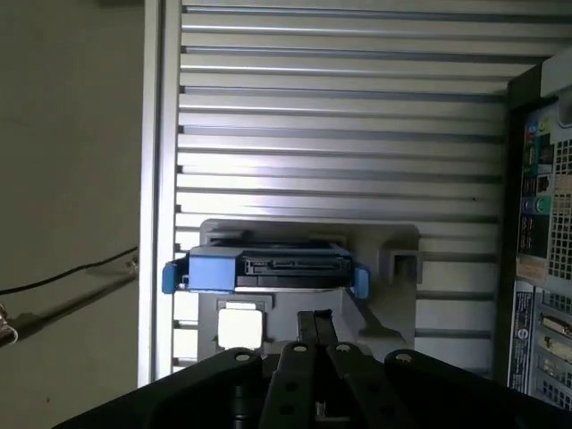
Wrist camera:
- Distance (the disk @ x=269, y=265, the point at x=383, y=216) (m): 0.19
- the point at x=383, y=216 distance to camera (m): 0.35
- the disk @ x=269, y=265 camera depth (m): 0.21
- the point at x=156, y=274 or the point at x=391, y=405 in front: point at x=391, y=405
- the point at x=130, y=319 z distance from camera (m): 1.21
